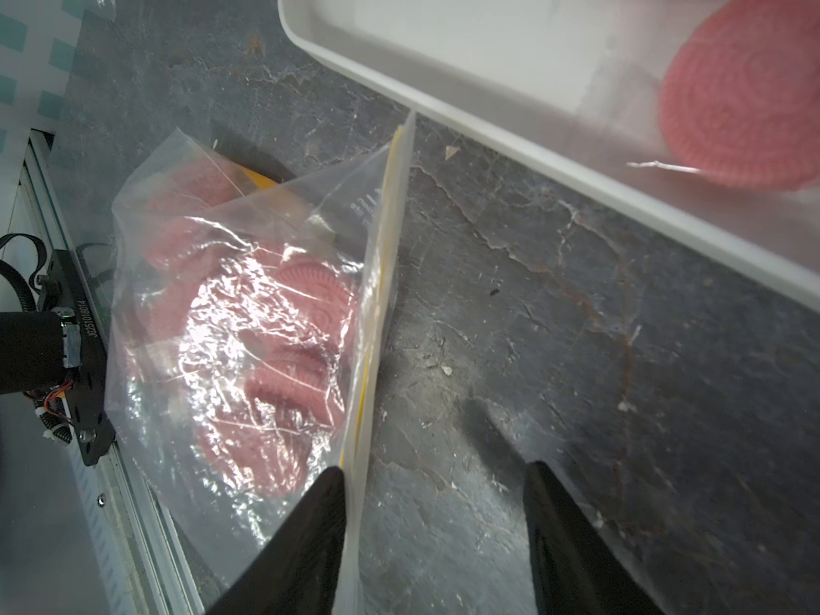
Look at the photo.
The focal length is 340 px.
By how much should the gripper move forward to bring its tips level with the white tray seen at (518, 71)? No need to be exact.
3 in
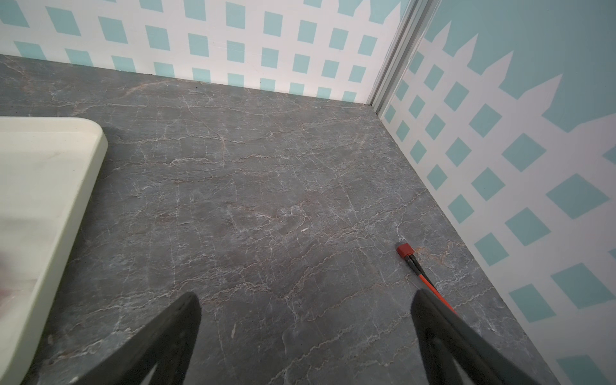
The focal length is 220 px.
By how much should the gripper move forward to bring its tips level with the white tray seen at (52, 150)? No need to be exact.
6 in
